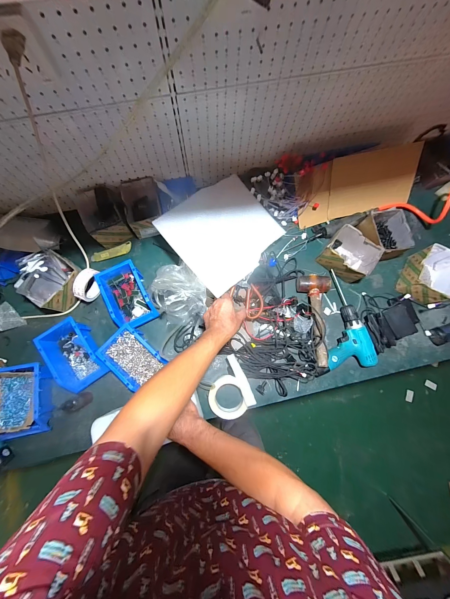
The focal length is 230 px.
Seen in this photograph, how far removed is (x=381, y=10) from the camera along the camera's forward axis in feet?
1.44

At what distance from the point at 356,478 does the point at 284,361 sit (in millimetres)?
1154

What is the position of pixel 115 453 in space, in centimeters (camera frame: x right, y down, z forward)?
(-12.6, 17.8, 26.1)

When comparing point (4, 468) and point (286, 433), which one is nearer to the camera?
point (4, 468)

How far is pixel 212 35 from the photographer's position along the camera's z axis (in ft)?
1.38

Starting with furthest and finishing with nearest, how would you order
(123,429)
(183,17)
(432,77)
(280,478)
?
(432,77), (183,17), (280,478), (123,429)

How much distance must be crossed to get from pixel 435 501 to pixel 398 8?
2067 mm

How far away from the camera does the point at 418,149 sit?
690mm

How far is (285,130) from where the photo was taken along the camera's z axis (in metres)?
0.66

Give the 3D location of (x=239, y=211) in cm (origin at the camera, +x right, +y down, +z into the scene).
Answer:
(4.5, -27.3, 70.3)

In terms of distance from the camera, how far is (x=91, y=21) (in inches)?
14.46

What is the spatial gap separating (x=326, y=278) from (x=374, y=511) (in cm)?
141.6

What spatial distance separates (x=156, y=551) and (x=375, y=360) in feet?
2.22

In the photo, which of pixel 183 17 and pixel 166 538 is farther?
pixel 183 17

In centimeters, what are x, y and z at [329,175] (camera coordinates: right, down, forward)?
(32.1, -38.1, 69.9)

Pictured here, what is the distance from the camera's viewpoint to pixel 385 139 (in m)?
0.77

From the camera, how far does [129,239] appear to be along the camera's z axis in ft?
2.50

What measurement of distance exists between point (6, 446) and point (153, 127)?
3.034 ft

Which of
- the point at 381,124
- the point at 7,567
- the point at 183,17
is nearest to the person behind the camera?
the point at 7,567

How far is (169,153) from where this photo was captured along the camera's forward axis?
64.0cm

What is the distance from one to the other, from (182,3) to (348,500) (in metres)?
1.94

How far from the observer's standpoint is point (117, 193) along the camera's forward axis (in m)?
0.73
